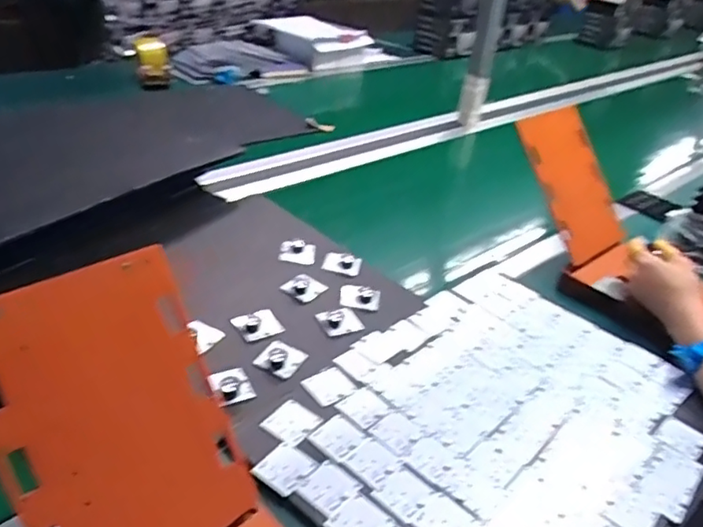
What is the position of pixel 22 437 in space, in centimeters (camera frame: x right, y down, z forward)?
(-22.4, 11.9, 40.3)

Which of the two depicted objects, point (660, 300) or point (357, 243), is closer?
point (660, 300)

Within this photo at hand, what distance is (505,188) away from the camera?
1.507m

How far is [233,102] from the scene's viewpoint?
4.310ft

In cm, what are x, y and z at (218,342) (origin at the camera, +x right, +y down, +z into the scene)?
(-15.6, 9.3, 69.9)

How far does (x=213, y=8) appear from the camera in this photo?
2.358 meters

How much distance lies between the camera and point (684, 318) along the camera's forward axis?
2.538 ft

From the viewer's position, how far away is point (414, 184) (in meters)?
1.629

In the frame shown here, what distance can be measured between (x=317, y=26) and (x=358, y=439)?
4.614 feet

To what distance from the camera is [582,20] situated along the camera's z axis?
2138mm

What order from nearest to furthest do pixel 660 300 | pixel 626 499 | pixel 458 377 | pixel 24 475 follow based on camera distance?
pixel 24 475 < pixel 626 499 < pixel 458 377 < pixel 660 300

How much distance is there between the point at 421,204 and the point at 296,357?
1027 millimetres

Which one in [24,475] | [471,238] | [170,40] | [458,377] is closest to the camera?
[24,475]

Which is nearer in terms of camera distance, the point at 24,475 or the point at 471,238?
the point at 24,475

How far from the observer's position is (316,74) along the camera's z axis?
1635 mm

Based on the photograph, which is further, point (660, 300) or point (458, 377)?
point (660, 300)

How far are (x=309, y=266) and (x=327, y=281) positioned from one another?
1.81 inches

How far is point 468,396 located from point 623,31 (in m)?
1.906

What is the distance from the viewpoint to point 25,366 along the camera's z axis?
405 mm

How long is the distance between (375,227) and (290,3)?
4.444 ft

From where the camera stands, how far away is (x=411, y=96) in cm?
185.2

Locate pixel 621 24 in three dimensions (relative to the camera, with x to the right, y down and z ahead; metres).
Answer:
(0.938, -0.830, 2.091)

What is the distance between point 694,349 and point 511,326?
0.212 metres
